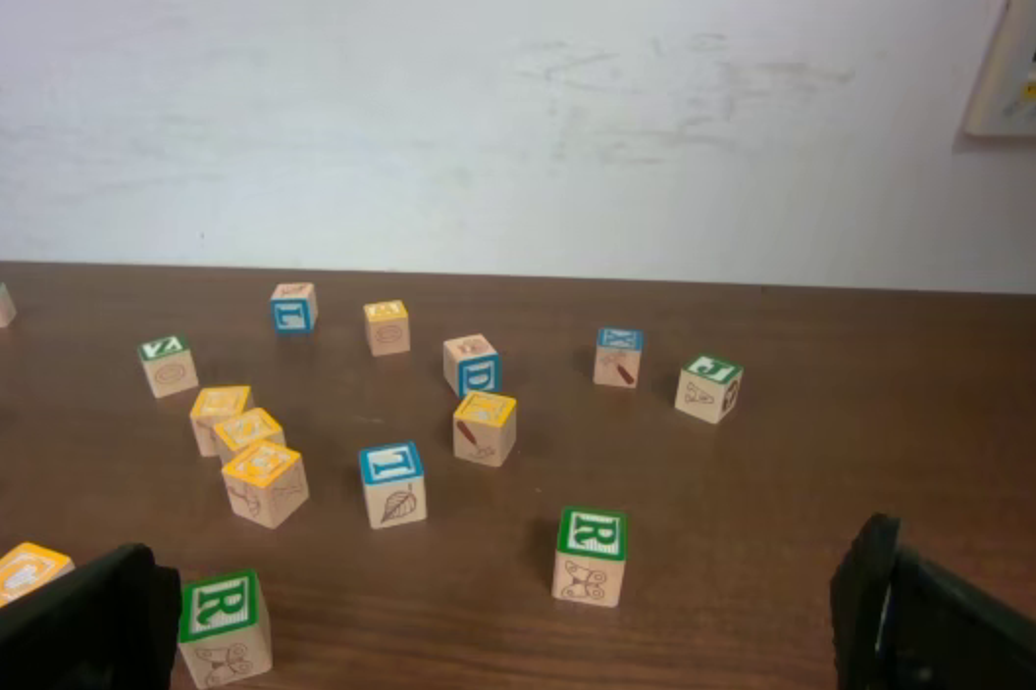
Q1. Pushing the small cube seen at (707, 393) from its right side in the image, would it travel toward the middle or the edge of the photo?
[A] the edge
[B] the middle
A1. [B] the middle

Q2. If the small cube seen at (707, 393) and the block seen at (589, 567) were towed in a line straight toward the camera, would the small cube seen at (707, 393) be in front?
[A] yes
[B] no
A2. [B] no

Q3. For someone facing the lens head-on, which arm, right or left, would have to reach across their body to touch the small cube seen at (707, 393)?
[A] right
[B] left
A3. [A] right

